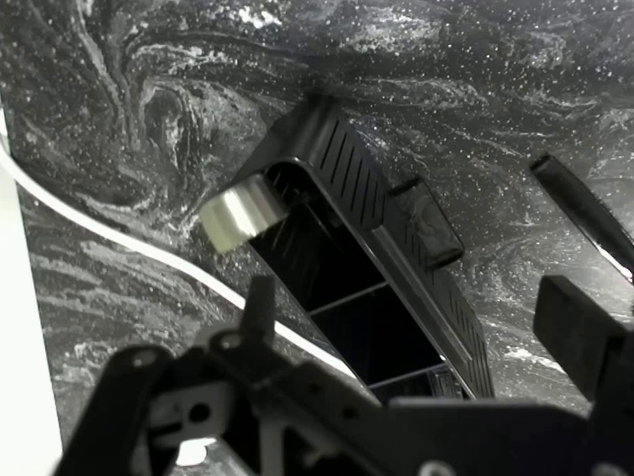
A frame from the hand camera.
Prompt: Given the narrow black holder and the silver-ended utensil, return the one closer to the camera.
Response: The silver-ended utensil

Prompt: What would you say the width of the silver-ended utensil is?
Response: 4.0 cm

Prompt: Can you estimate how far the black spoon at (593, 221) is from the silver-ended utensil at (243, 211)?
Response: 25.9 cm

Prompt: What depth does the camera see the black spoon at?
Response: 34.8 cm

